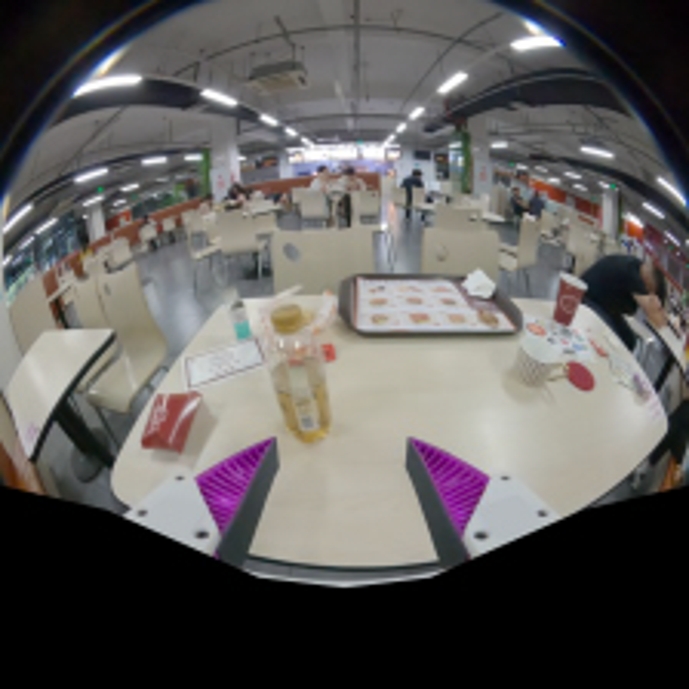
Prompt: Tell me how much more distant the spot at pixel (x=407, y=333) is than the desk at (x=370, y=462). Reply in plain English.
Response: Depth-wise, the spot at pixel (x=407, y=333) exceeds the desk at (x=370, y=462) by 20.8 centimeters.

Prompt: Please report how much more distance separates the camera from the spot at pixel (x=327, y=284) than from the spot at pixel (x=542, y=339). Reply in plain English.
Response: How much farther the spot at pixel (x=327, y=284) is than the spot at pixel (x=542, y=339) from the camera: 51.9 centimeters.

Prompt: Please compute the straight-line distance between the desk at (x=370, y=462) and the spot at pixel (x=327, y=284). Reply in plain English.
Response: Taking depth into account, the desk at (x=370, y=462) and the spot at pixel (x=327, y=284) are 70.3 centimeters apart.

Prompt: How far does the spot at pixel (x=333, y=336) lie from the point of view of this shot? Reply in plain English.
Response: The depth at the spot at pixel (x=333, y=336) is 52.1 centimeters.

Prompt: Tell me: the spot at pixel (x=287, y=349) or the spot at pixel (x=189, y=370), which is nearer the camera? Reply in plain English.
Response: In the depth comparison of the spot at pixel (x=287, y=349) and the spot at pixel (x=189, y=370), the closer one is the spot at pixel (x=287, y=349).

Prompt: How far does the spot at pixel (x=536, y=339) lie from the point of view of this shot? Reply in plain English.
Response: The distance between the lens and the spot at pixel (x=536, y=339) is 38.9 centimeters.

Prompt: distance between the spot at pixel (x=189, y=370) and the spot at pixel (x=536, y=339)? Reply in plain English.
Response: The actual distance between the spot at pixel (x=189, y=370) and the spot at pixel (x=536, y=339) is close to 64.3 centimeters.

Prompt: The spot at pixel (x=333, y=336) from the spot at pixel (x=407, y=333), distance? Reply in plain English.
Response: The 3D distance between the spot at pixel (x=333, y=336) and the spot at pixel (x=407, y=333) comes to 14.3 centimeters.

